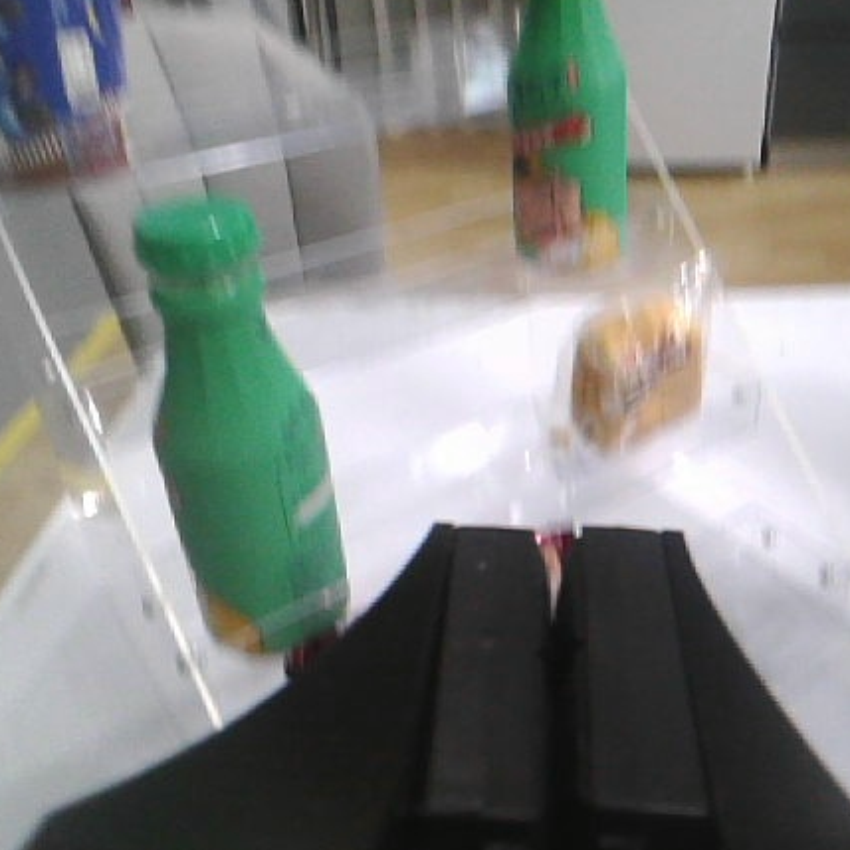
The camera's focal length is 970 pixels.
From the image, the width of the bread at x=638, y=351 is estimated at 7.6 cm.
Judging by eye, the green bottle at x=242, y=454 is 37.7 cm from the camera.
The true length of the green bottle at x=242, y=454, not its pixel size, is 19.2 cm.
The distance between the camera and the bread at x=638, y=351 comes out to 51.5 cm.
